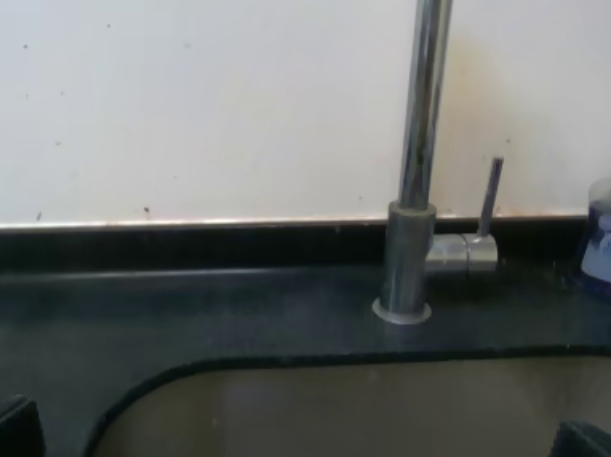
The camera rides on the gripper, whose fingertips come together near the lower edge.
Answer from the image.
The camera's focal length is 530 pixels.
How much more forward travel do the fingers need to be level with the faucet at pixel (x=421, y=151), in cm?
31.5 cm.
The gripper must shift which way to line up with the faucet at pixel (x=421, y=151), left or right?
Right.
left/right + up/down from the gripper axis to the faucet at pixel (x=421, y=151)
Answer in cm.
8.9 cm to the right; 4.3 cm down.
